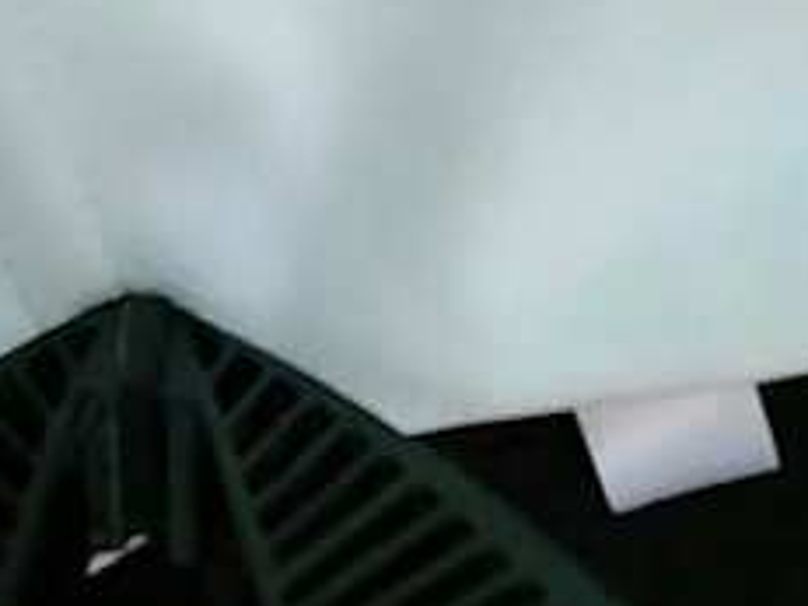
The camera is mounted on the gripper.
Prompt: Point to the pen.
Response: I can't tell, because I don't see any pen.

Prompt: what depth is the small white tag at
Response: approximately 16 cm

